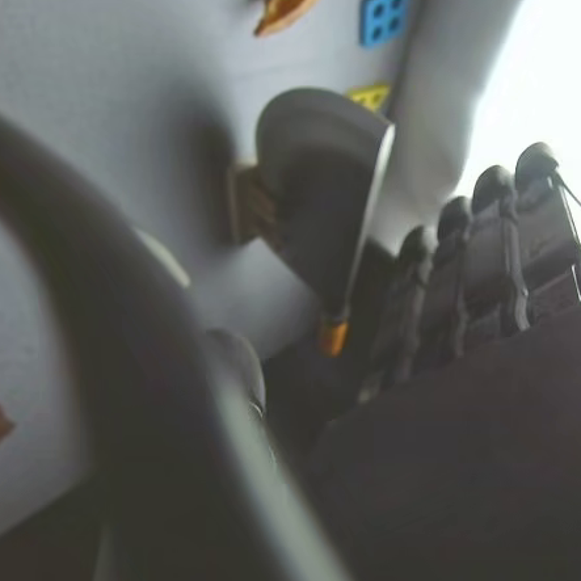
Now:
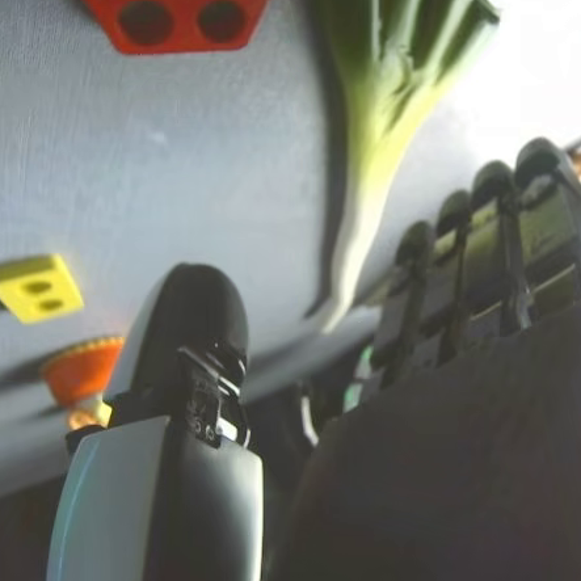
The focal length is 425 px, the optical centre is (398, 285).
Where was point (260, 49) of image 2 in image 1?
out of view
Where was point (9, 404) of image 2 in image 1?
out of view
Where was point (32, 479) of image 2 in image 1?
[56, 492]
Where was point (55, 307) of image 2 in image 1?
out of view
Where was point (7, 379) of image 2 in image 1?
out of view
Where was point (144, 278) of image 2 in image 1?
out of view
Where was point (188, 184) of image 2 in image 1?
out of view
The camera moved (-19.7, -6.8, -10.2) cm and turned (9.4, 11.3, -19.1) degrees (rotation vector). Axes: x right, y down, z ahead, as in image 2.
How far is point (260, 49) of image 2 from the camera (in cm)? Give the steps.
In image 1: out of view, so can't triangulate
Depth by eye ~ 13.2 cm
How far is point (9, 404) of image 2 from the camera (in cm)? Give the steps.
In image 1: out of view, so can't triangulate
Depth by eye ~ 29.3 cm
